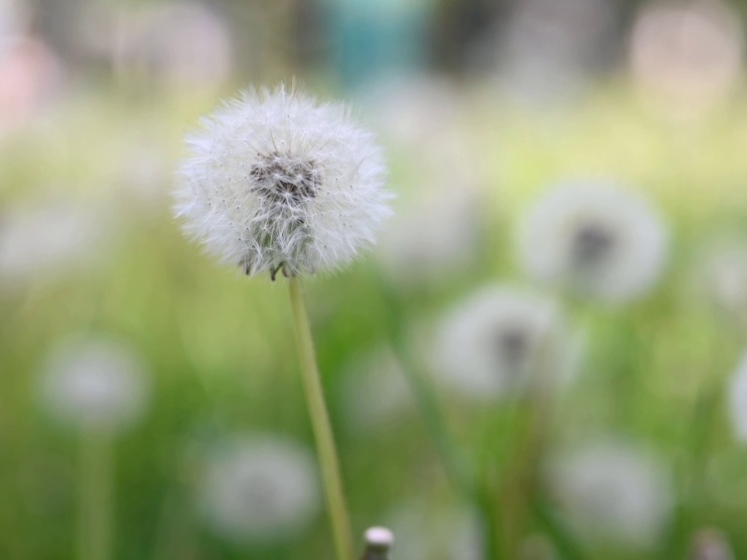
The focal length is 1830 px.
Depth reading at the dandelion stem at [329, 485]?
approximately 376 millimeters
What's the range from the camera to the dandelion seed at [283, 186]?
approximately 385 millimeters
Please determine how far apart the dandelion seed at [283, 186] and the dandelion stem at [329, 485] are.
approximately 64 millimeters
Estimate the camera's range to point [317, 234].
approximately 376 millimeters
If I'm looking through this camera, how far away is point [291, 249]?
approximately 371 millimeters
